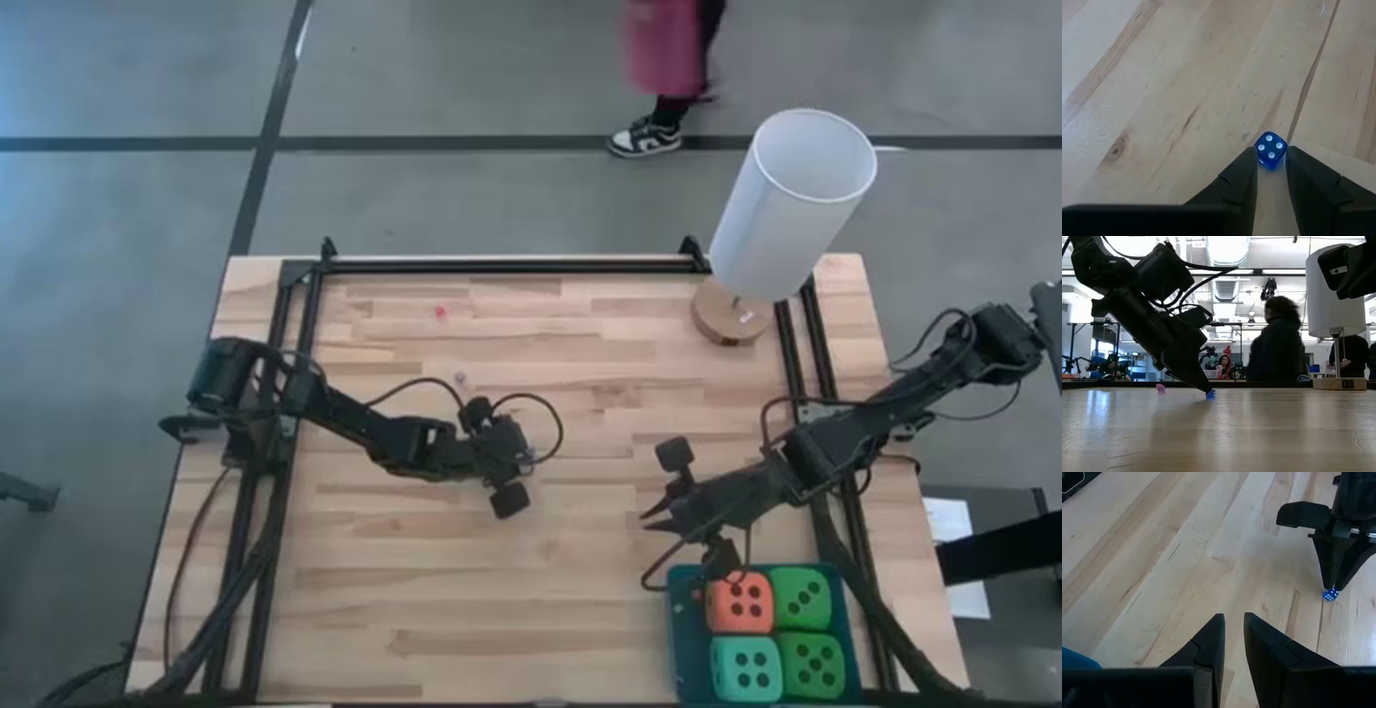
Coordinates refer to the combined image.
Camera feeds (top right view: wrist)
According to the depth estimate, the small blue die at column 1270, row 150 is 11.3 cm from the camera.
